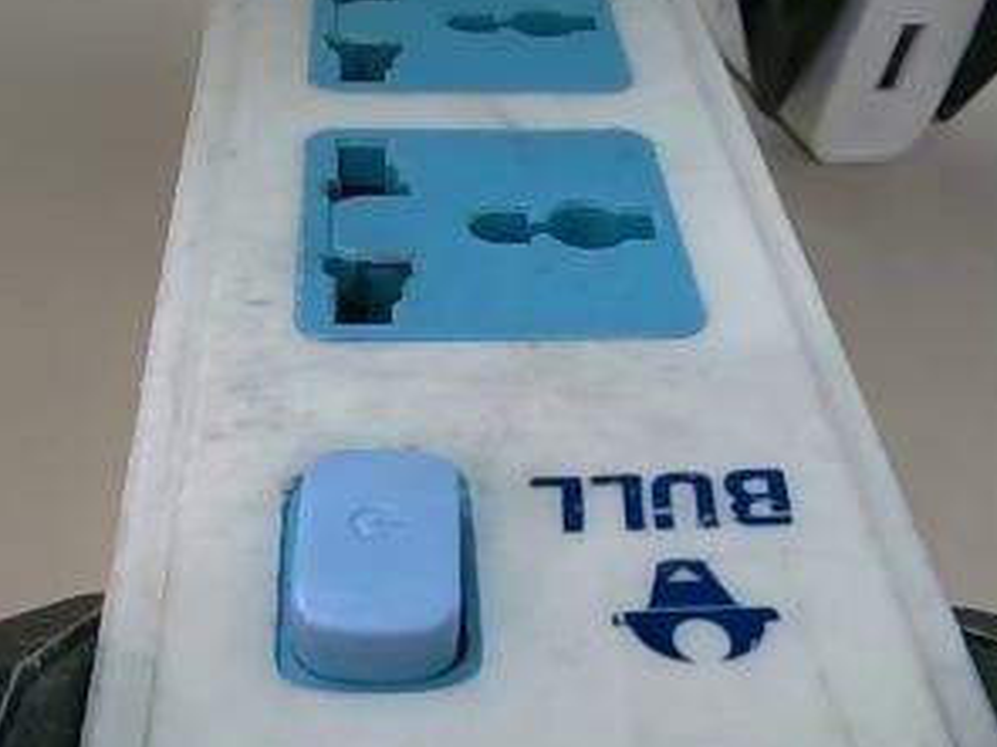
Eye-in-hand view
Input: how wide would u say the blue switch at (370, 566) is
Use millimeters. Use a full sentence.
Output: A grasp on the blue switch at (370, 566) requires a jaw opening of about 10 mm.
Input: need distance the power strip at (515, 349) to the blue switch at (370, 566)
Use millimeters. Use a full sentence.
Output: A string stretched from the power strip at (515, 349) to the blue switch at (370, 566) would measure 28 mm.
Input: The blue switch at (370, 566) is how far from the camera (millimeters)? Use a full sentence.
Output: The camera is separated from the blue switch at (370, 566) by 77 mm.
